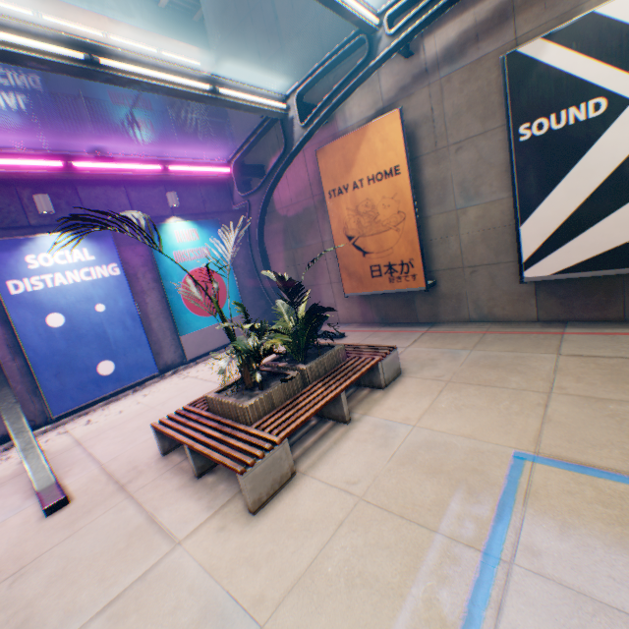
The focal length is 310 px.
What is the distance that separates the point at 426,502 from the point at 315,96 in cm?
1066

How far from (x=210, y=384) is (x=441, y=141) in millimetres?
8504

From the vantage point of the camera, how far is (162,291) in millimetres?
9852

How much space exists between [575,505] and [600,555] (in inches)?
19.4

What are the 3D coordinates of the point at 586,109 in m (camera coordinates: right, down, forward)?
(4.69, -3.54, 5.43)

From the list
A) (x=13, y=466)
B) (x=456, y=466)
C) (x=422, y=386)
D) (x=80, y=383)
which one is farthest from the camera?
(x=80, y=383)

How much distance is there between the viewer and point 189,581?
3.08 meters

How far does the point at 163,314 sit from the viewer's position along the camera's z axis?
984 cm

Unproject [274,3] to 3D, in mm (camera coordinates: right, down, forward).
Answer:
(-1202, -9396, 9500)

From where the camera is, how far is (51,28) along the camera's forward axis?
1295 centimetres

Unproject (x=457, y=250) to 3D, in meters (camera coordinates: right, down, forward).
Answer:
(3.75, -1.69, 8.25)

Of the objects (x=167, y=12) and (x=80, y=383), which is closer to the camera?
(x=80, y=383)

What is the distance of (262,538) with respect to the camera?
3.38 m

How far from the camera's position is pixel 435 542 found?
2.92m

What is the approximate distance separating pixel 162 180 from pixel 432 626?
37.1ft

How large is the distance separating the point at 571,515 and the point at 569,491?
30cm

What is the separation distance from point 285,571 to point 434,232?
802cm

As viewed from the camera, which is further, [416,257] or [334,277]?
[334,277]

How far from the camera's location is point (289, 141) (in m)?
8.80

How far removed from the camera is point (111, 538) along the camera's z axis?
3.85m

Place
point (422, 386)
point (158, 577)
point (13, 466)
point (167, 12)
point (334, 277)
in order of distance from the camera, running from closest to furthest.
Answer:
point (158, 577) < point (422, 386) < point (13, 466) < point (334, 277) < point (167, 12)

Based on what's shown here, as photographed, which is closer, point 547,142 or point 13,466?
point 547,142

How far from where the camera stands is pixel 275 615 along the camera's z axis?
2.62m
